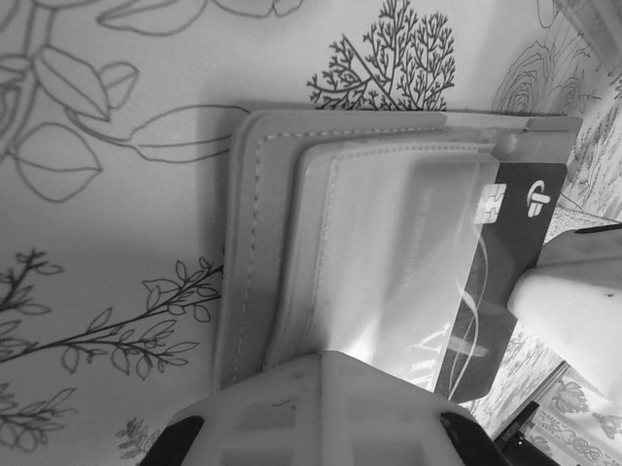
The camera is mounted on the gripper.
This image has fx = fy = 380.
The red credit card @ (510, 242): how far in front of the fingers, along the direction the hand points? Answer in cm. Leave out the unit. 2.9
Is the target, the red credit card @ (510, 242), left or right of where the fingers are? right
